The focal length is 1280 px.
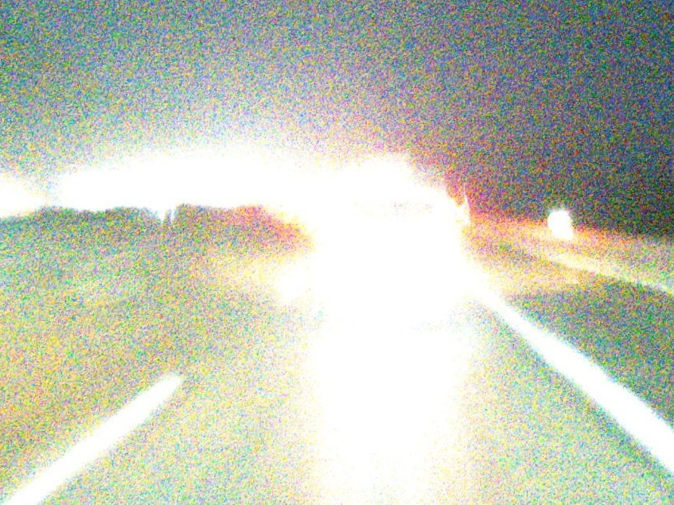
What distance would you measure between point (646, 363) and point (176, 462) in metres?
6.72

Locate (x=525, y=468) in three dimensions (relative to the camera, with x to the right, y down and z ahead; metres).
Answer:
(1.16, 1.27, 7.92)

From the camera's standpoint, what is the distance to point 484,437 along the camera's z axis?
899 centimetres

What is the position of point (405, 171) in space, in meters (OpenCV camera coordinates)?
(0.85, -0.95, 15.79)

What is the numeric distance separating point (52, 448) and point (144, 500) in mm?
1577

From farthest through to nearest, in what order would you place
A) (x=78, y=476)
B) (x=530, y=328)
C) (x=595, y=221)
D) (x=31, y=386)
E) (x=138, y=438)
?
(x=595, y=221) → (x=530, y=328) → (x=31, y=386) → (x=138, y=438) → (x=78, y=476)

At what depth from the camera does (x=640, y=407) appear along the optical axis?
1035 cm

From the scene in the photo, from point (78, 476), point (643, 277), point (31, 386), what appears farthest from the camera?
point (643, 277)

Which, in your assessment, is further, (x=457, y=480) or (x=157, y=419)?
(x=157, y=419)

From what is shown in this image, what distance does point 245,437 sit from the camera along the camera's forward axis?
8864mm

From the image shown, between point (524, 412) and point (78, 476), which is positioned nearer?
point (78, 476)

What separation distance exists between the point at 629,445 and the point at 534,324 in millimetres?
8898

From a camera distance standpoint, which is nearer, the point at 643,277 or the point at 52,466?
the point at 52,466

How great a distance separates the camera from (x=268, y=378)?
11.9 m

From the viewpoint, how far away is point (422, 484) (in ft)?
24.2

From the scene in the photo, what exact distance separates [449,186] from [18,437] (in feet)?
27.0

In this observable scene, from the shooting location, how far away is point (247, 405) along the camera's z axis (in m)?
10.1

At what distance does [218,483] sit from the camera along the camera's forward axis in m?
7.33

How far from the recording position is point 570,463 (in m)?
8.13

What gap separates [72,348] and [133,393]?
3.68m

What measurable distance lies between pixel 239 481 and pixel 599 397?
4.62 m

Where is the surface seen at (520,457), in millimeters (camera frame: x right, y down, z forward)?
(1170, 1244, 8169)

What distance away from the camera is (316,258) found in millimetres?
15567
